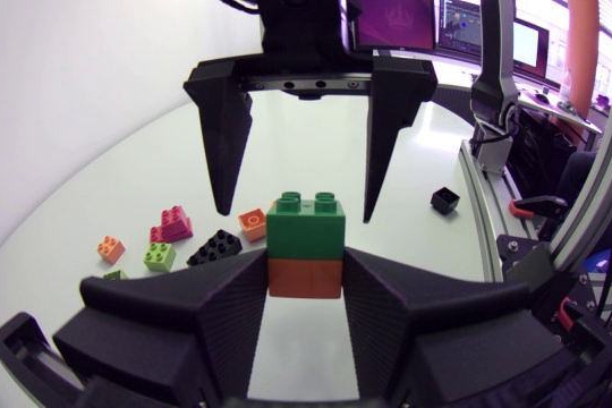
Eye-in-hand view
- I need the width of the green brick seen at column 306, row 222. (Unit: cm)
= 3.2
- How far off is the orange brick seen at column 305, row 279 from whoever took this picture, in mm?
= 106
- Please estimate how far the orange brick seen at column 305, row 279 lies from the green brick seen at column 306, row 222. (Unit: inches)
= 1.0
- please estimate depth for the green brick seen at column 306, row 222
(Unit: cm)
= 10.3
